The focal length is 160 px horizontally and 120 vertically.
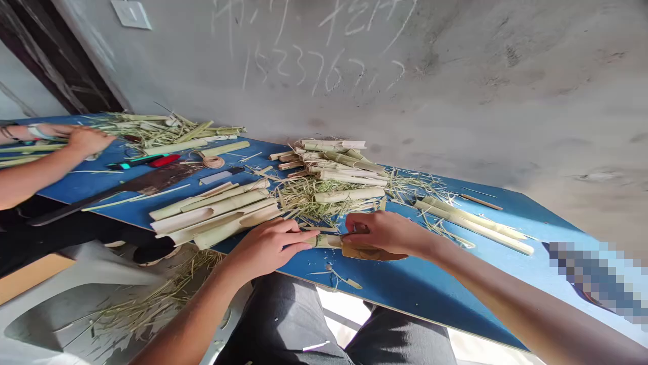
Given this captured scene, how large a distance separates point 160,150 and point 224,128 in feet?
0.940

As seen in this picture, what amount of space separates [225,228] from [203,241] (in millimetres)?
39

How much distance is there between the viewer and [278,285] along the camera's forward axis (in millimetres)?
425

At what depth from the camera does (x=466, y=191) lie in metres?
0.632

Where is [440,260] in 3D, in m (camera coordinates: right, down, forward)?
(0.152, 0.137, 0.226)

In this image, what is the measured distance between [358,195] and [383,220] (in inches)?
7.91

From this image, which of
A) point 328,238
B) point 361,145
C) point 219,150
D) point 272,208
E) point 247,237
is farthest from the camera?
point 361,145

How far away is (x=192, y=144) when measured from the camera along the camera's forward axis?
22.12 inches

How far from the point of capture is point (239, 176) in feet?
1.495

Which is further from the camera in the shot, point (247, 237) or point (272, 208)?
point (272, 208)

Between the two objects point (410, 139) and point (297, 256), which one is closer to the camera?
point (297, 256)

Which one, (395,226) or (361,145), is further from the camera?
(361,145)

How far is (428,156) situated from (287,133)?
61.4cm

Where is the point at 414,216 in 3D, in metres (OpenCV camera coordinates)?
(0.238, 0.120, 0.452)

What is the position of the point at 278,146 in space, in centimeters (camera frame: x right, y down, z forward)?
(-21.2, -21.7, 72.1)

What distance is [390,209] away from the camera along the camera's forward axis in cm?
46.3

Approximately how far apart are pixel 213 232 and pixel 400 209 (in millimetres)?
451

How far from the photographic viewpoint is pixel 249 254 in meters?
0.226

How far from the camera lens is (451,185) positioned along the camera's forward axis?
2.180 feet

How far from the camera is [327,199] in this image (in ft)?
1.326

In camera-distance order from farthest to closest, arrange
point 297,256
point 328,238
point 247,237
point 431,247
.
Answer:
point 328,238 → point 297,256 → point 247,237 → point 431,247

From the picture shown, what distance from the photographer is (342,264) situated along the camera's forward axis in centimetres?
29.0

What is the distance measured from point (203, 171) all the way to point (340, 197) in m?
0.413
